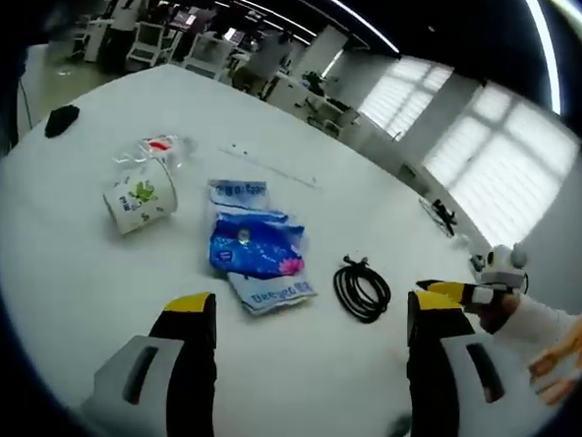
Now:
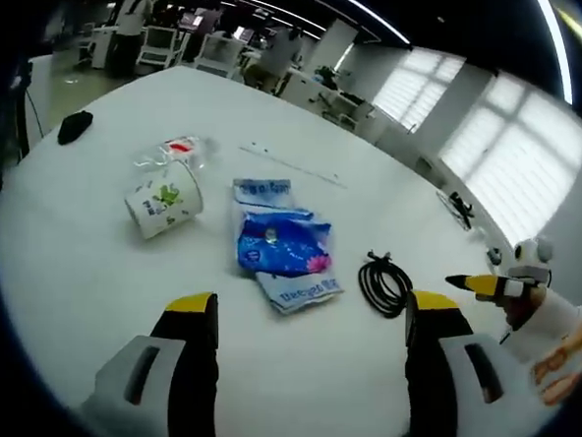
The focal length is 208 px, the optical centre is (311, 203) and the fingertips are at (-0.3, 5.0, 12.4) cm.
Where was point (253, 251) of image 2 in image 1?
[225, 251]
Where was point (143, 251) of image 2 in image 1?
[119, 248]
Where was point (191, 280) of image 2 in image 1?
[165, 279]
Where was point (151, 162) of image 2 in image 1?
[130, 159]
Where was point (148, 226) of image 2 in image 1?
[124, 222]
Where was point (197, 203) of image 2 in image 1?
[171, 201]
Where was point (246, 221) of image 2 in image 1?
[218, 221]
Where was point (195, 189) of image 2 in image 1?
[170, 187]
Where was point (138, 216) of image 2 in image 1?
[114, 211]
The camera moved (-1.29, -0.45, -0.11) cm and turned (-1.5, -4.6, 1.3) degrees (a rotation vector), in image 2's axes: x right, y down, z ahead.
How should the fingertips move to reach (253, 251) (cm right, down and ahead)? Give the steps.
Match in image 1: (225, 251)
Lens distortion: small
With the camera's turn undone = (225, 251) rotated by (1.5, 4.6, -1.3) degrees = (245, 246)
Parallax in x = 245 − 253 = -8 px, too small to triangulate
Depth ≈ 23.6 cm
Right of the camera ≈ -6.9 cm
Down from the camera ≈ 5.7 cm
Offset = (right, down, depth) − fingertips = (-6.9, 5.7, 23.6) − (-0.3, 5.0, 12.4) = (-6.6, 0.7, 11.2) cm
Is that point where the fingertips would close? no
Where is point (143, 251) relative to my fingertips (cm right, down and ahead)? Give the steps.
Match in image 1: (119, 248)
Lens distortion: too large to triangulate
Depth ≈ 17.3 cm
Right of the camera ≈ -19.1 cm
Down from the camera ≈ 5.5 cm
Offset = (right, down, depth) − fingertips = (-19.1, 5.5, 17.3) − (-0.3, 5.0, 12.4) = (-18.8, 0.5, 4.9) cm
Is that point where the fingertips would close? no
